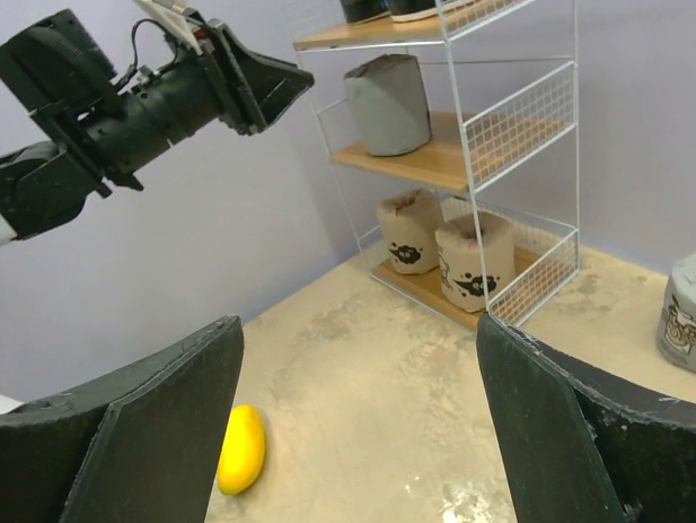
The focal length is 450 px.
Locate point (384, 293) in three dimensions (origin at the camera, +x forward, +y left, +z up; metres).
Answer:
(0.785, -0.064, -0.056)

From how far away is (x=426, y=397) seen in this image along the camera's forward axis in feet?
1.911

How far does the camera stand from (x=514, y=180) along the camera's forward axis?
2.651 feet

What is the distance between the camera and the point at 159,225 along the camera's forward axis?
0.741 metres

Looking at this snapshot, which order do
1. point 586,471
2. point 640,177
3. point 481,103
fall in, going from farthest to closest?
point 481,103 → point 640,177 → point 586,471

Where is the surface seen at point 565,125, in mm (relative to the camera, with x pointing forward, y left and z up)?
(547, -273, 170)

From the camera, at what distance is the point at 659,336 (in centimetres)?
52.1

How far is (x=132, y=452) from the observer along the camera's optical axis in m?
0.080

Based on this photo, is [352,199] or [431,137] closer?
[431,137]

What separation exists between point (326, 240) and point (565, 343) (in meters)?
0.497

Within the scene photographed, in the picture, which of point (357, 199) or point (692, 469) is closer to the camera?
point (692, 469)

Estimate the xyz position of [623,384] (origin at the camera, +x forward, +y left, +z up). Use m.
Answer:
(0.083, -0.053, -0.024)

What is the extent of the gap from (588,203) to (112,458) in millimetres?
757

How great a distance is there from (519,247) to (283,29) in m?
0.530

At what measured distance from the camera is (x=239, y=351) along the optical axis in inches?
5.78

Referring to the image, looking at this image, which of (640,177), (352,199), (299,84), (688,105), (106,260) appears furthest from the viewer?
(352,199)

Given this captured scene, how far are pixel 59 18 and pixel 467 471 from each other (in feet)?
1.814

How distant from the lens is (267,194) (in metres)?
0.816

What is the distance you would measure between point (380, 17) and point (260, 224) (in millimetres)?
411

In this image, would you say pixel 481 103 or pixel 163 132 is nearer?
pixel 163 132

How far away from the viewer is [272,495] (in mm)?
539

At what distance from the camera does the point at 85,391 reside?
0.085m

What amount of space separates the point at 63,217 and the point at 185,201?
389mm
